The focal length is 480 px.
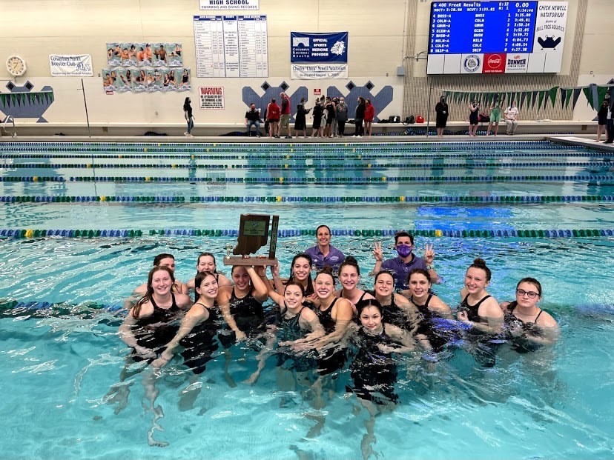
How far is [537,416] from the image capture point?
2.62 metres

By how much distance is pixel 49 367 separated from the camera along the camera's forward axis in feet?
10.2

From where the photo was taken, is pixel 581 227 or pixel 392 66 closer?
pixel 581 227

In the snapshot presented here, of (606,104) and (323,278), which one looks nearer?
(323,278)

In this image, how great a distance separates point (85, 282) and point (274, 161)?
709 centimetres

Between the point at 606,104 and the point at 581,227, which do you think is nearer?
the point at 581,227

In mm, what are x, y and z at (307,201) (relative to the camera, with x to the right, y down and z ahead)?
(6, -440, 7301)

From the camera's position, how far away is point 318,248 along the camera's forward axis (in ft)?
15.2

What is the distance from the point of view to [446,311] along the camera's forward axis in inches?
134

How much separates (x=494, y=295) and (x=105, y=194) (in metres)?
6.20

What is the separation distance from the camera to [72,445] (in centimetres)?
244

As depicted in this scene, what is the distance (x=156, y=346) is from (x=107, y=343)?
1.46 feet

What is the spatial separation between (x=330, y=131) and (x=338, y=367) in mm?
13050

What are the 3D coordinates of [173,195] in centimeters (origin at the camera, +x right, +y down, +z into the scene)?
(-215, -55, 770)

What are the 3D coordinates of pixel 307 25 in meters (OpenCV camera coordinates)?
(0.01, -6.79, 15.91)

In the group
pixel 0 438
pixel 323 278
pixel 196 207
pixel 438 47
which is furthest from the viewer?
pixel 438 47

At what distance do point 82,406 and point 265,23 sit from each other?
50.2 feet

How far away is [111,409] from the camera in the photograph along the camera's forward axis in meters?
2.69

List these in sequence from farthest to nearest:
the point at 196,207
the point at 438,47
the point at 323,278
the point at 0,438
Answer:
the point at 438,47 > the point at 196,207 > the point at 323,278 > the point at 0,438

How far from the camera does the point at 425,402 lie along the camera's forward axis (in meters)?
2.72

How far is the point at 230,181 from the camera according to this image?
882cm

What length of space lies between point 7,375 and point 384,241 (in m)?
3.89

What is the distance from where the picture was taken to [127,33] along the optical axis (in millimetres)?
15828
